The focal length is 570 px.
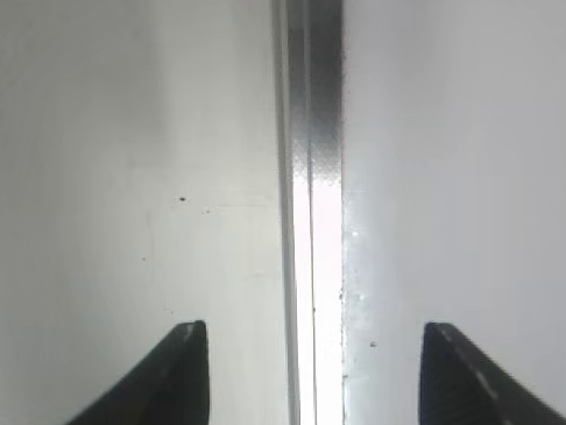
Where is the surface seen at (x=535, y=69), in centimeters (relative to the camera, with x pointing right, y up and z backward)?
(7.6, 4.3, -17.3)

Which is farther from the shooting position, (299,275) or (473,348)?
(299,275)

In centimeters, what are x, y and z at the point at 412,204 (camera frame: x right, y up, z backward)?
(4.2, 0.3, -18.6)

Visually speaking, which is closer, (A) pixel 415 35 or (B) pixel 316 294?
(A) pixel 415 35

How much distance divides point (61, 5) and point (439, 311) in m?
0.154

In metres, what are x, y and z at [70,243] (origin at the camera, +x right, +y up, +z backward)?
(-0.067, -0.010, -0.184)

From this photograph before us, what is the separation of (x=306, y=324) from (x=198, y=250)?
0.046m

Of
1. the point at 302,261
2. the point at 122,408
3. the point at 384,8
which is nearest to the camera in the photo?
the point at 122,408

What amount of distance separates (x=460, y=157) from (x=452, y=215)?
0.020 metres

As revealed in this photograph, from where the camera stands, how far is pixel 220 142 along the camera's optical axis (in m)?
0.176

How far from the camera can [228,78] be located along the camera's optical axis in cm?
16.9

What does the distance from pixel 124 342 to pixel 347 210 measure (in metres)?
0.090

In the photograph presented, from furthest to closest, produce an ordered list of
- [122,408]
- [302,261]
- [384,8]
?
[302,261] → [384,8] → [122,408]

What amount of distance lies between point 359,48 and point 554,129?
69 millimetres

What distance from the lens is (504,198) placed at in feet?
0.619

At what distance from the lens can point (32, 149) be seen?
172 millimetres

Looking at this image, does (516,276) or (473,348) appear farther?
(516,276)

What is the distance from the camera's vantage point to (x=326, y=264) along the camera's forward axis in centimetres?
19.1

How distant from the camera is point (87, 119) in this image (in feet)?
0.558

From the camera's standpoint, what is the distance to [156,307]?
0.196m

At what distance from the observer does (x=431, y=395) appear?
0.361ft

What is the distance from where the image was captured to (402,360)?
0.208 metres

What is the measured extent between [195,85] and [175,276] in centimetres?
6.4
